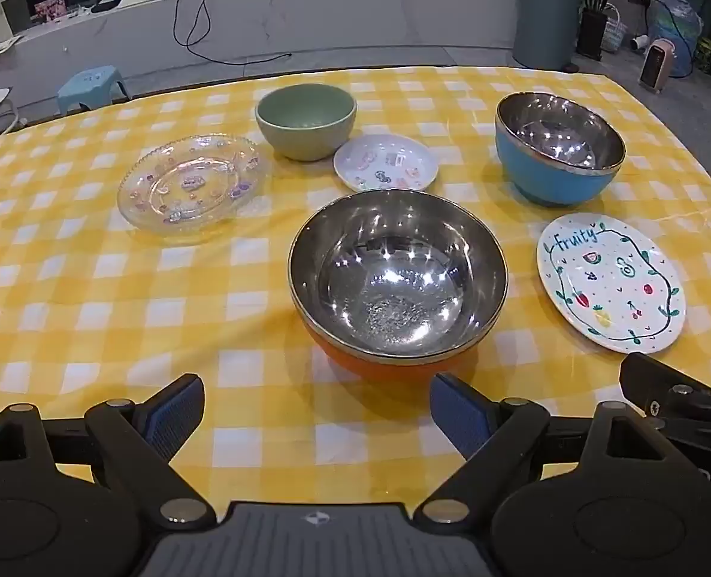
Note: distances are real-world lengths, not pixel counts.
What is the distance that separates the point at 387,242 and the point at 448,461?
0.147m

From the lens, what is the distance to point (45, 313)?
31.1 centimetres

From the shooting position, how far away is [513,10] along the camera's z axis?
1481mm

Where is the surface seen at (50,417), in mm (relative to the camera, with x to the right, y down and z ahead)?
(-214, 95, 255)

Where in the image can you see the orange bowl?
(398,282)

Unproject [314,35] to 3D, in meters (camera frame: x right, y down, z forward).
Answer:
(-0.142, -0.969, 1.514)

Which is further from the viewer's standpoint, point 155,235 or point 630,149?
point 630,149

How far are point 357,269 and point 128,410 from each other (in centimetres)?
21.2

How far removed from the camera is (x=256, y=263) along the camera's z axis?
34.6cm

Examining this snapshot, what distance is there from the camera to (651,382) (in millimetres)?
127

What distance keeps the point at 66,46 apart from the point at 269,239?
66.56 inches

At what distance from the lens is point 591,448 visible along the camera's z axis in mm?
74

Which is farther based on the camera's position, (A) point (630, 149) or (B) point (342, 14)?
(B) point (342, 14)

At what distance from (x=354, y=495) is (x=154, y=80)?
171.2cm

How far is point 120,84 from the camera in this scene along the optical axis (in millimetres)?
1294

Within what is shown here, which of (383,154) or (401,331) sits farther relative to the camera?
(383,154)

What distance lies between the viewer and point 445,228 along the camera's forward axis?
11.44 inches

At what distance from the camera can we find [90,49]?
4.422ft
